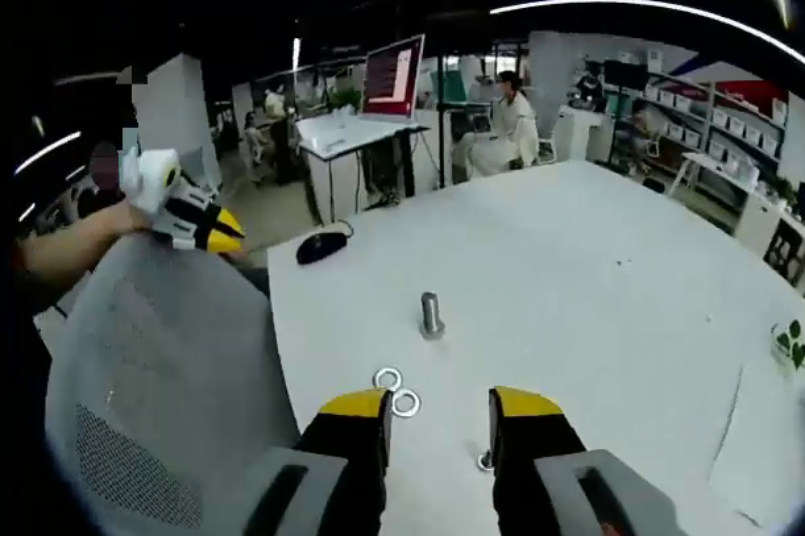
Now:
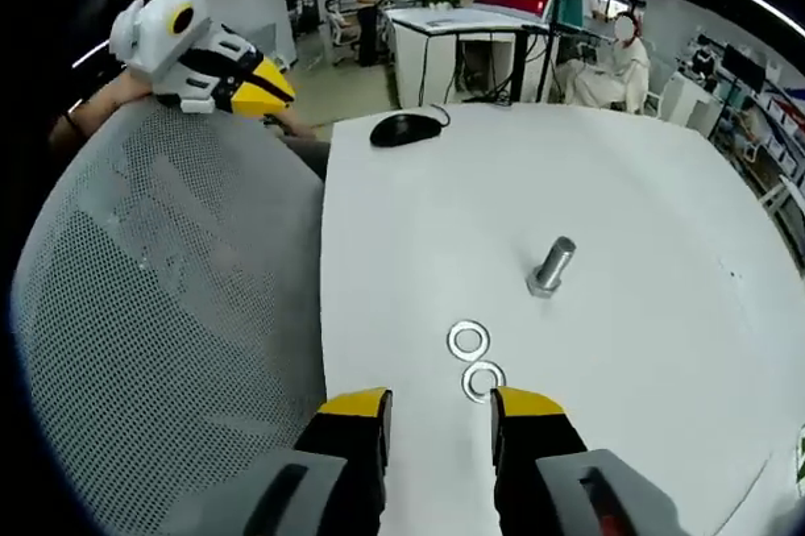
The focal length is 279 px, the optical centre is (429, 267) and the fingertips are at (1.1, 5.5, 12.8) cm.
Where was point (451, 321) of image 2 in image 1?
[374, 370]
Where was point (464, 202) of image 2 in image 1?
[371, 290]
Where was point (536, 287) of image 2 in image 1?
[427, 333]
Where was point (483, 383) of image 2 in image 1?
[406, 404]
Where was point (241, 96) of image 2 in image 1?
[213, 239]
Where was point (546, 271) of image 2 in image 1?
[428, 320]
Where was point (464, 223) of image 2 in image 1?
[372, 304]
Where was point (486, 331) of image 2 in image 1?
[399, 371]
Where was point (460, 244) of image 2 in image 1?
[371, 319]
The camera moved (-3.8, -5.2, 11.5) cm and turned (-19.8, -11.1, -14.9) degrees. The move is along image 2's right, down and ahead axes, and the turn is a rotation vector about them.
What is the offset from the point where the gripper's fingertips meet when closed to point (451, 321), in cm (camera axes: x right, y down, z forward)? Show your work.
In image 1: (374, 370)
Lens distortion: too large to triangulate
Depth by eye ≈ 24.3 cm
Right of the camera = (x − centre x) × depth ÷ focal length = (451 − 429) × 24.3 ÷ 279 = 1.9 cm
Down from the camera = (y − centre y) × depth ÷ focal length = (321 − 267) × 24.3 ÷ 279 = 4.7 cm
From the fingertips = (right, down, depth) − fingertips = (1.9, 4.7, 24.3) − (1.1, 5.5, 12.8) = (0.8, -0.8, 11.5) cm
Is that point where the fingertips would close? no
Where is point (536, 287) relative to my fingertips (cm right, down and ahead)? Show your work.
In image 1: (427, 333)
Lens distortion: too large to triangulate
Depth by eye ≈ 24.5 cm
Right of the camera ≈ 9.9 cm
Down from the camera ≈ 1.8 cm
From the fingertips = (right, down, depth) − fingertips = (9.9, 1.8, 24.5) − (1.1, 5.5, 12.8) = (8.8, -3.7, 11.7) cm
Is that point where the fingertips would close? no
